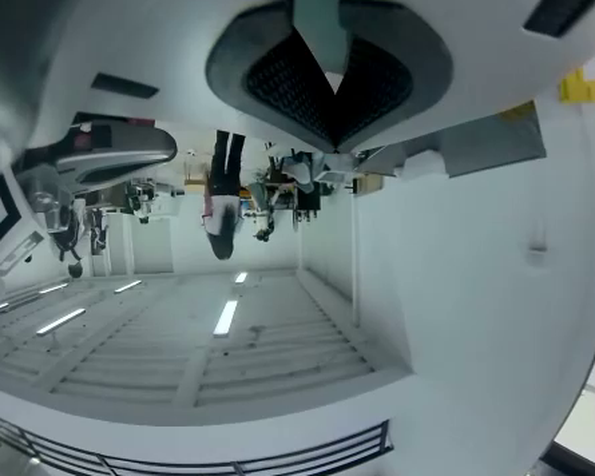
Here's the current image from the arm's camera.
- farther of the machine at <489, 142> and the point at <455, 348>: The point at <455, 348>
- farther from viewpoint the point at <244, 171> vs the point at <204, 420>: The point at <244, 171>
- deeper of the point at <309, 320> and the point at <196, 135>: The point at <309, 320>
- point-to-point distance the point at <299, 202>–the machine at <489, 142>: 3.19 metres
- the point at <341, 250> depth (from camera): 3.40 metres
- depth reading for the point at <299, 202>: 3.54 metres
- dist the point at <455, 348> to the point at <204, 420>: 1.89 metres
